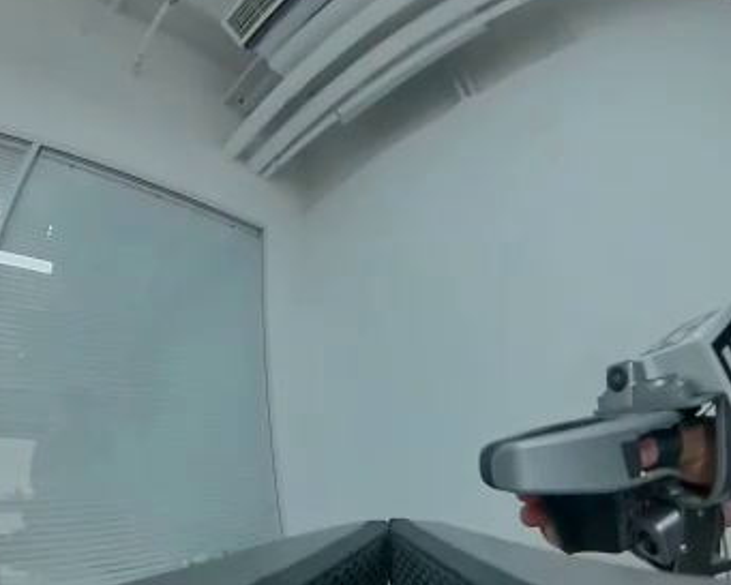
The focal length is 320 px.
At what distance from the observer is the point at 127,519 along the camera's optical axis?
2.315 feet

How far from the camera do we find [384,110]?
1.938 m

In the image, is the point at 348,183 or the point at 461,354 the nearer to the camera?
the point at 461,354

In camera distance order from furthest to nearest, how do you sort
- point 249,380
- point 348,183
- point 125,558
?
point 348,183 > point 249,380 > point 125,558

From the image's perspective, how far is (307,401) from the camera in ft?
4.927

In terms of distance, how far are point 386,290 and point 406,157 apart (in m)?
0.733

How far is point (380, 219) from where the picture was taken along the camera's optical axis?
5.297 feet

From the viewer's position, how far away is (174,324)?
3.797 ft

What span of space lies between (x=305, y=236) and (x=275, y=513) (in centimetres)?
149.4

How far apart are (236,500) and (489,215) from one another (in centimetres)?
148.3

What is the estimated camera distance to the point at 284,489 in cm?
118.3

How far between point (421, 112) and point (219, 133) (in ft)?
3.600

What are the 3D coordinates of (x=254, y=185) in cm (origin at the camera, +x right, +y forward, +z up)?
(-62.2, 183.1, 61.7)

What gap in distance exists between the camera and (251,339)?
1.420 m

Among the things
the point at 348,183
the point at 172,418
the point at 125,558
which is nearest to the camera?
the point at 125,558

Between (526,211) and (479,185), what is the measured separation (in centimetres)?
25.3

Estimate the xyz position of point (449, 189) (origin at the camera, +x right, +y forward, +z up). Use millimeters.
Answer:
(358, 1422, 462)

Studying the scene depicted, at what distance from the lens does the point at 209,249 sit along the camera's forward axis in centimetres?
143.1

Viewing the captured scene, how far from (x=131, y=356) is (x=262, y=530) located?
82.1 cm

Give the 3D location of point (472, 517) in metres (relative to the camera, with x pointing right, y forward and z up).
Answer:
(0.355, 0.858, -0.733)

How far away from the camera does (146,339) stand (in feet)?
3.430

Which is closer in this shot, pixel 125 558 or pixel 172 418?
pixel 125 558

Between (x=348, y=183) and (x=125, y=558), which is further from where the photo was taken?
(x=348, y=183)
